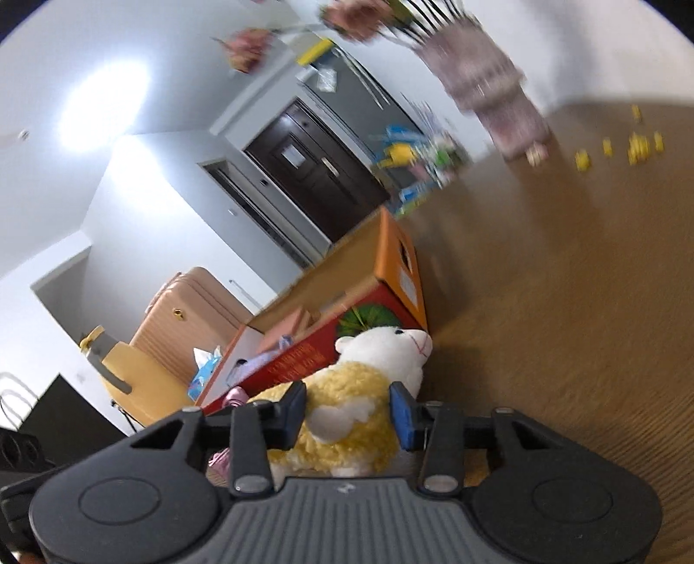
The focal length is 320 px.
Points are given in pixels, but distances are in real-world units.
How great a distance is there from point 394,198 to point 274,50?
8.698 feet

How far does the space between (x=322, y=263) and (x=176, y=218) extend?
2.777 metres

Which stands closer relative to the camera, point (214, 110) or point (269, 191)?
point (214, 110)

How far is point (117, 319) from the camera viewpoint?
10.728ft

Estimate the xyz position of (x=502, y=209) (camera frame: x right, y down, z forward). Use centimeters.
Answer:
(17.9, -12.0, 33.0)

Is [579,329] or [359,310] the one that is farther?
[359,310]

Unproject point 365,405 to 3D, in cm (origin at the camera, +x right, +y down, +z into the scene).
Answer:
(0.7, 3.8, 13.0)

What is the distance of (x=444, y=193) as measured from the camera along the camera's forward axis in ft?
1.714

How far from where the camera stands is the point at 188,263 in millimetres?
2846

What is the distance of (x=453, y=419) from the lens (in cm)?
8.7

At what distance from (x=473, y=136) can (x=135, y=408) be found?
170.5 cm

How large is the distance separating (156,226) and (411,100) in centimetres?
252.4

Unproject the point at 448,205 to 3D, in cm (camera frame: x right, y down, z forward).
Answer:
(15.7, -16.9, 46.8)

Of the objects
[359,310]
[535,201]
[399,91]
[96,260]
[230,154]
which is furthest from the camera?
[230,154]

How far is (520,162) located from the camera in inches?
15.14

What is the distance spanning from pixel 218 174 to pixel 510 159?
12.505ft

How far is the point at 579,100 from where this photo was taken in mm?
386

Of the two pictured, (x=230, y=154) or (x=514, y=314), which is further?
(x=230, y=154)

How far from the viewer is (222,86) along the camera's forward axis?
299.4cm

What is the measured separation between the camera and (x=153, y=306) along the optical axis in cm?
62.6

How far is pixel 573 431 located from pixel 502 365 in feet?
0.238

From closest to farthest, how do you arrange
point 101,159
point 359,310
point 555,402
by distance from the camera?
point 555,402, point 359,310, point 101,159

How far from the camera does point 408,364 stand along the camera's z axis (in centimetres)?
15.6
